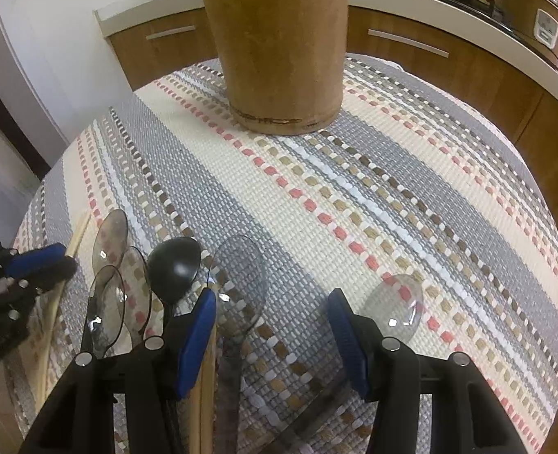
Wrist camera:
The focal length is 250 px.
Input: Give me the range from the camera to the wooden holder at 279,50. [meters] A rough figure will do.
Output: Approximately 0.12 meters
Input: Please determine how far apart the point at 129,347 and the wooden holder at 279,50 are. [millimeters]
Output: Approximately 200 millimeters
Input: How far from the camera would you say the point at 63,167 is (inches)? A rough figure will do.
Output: Approximately 8 inches
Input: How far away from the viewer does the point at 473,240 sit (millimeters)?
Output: Approximately 137 millimeters
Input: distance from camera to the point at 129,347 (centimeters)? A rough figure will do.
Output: Approximately 12 centimeters
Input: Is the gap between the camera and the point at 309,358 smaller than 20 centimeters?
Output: Yes
